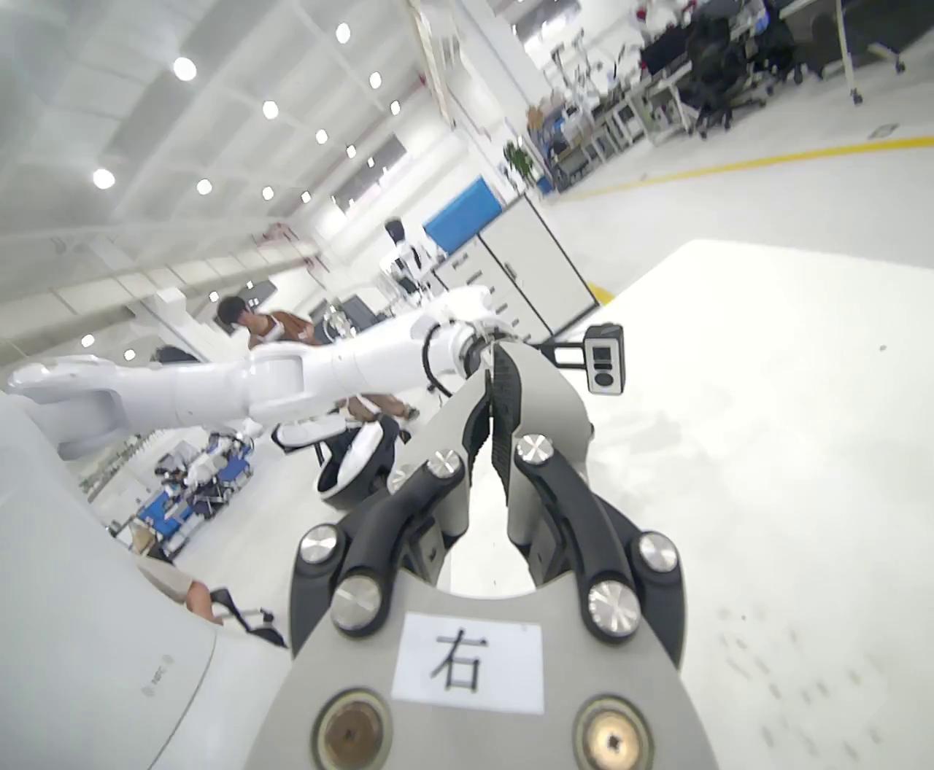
| the white label length estimate | 23 mm |
| the white label depth (from camera) | 52 mm |
